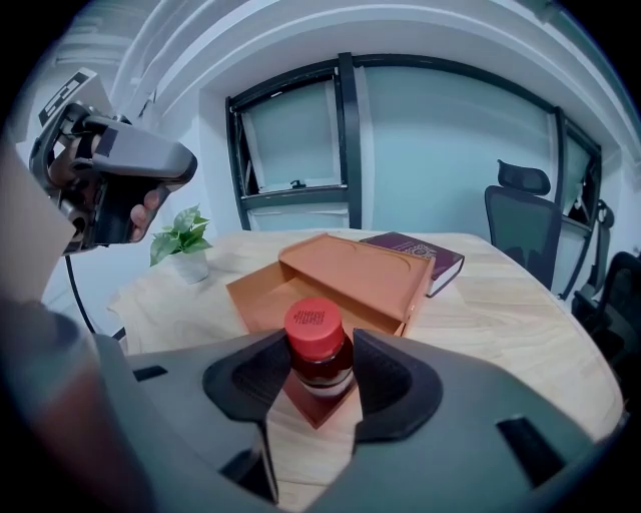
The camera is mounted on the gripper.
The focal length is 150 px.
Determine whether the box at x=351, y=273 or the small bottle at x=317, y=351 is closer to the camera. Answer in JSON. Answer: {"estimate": "small bottle"}
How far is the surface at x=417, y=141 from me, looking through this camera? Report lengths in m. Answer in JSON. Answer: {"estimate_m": 0.699}
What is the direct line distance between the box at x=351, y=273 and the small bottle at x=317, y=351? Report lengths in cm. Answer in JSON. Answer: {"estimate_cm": 14.6}
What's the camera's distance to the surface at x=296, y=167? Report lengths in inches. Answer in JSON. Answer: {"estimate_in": 42.3}
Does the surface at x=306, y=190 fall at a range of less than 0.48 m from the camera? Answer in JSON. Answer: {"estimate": false}
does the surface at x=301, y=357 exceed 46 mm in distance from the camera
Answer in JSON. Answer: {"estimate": true}
